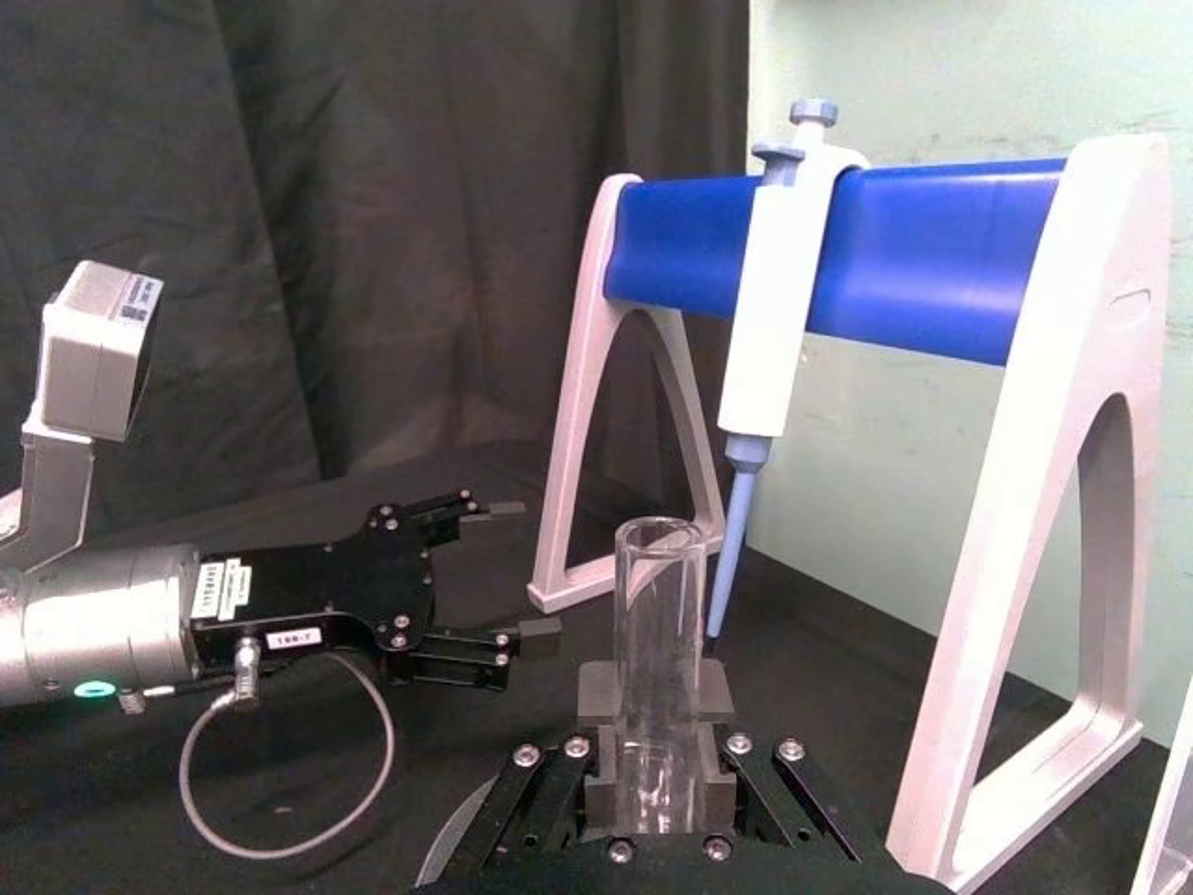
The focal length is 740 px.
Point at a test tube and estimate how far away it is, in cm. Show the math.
Position in the image: (644, 564)
Edge pixels: (617, 674), (698, 674)
Apparent span = 698 - 617 = 81 px
True span ≈ 1.5 cm
Distance from the camera = focal length * true span / apparent span = 740 * 1.5 / 81 = 13.7 cm
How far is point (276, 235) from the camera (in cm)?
65.5
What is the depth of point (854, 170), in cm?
30.1
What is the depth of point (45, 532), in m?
0.250
